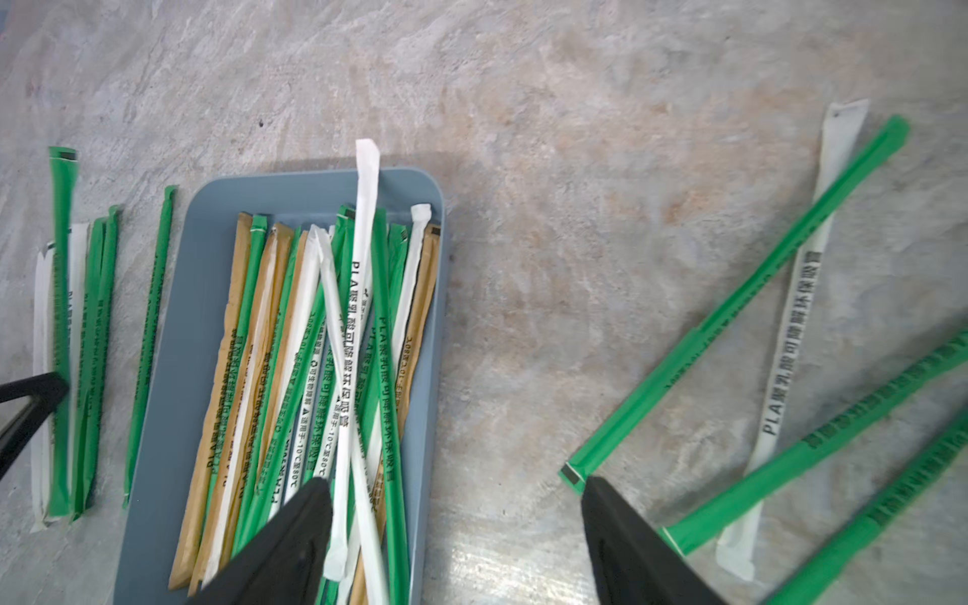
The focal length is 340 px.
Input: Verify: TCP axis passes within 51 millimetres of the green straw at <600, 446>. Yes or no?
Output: no
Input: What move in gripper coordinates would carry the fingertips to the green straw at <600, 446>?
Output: 74 millimetres right, 60 millimetres down, 71 millimetres forward
